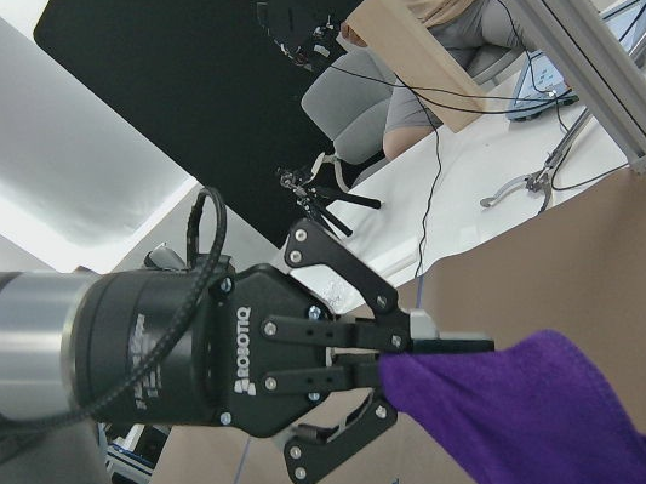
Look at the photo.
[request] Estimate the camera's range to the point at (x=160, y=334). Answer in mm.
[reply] 231 millimeters
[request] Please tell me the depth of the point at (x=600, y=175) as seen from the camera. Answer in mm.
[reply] 923 millimeters
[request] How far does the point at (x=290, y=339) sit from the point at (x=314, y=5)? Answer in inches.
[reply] 48.2 inches
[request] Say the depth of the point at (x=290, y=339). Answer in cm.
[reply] 23.4 centimeters
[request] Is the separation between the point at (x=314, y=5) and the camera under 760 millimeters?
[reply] nope
